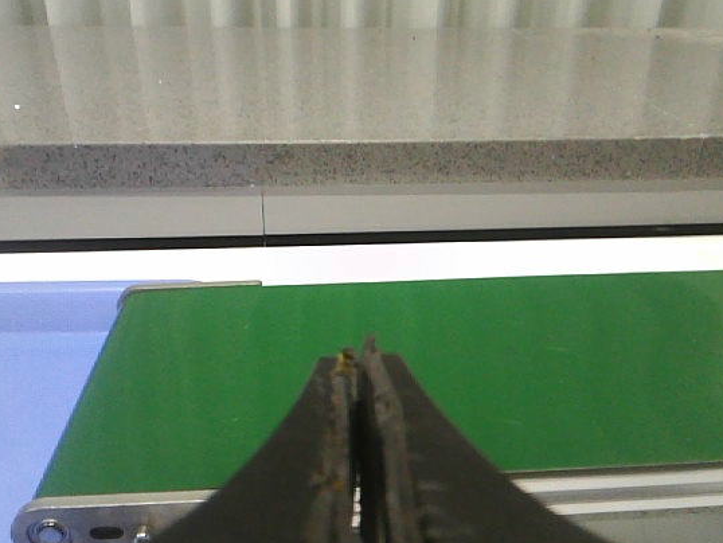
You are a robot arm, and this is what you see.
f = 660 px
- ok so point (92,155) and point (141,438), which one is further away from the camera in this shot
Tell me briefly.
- Point (92,155) is further.
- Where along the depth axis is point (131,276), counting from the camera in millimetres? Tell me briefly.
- About 518 mm from the camera.
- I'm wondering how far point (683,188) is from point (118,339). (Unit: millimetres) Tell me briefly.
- It comes to 491 mm.
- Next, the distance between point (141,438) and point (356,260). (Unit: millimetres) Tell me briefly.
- Roughly 294 mm in a straight line.
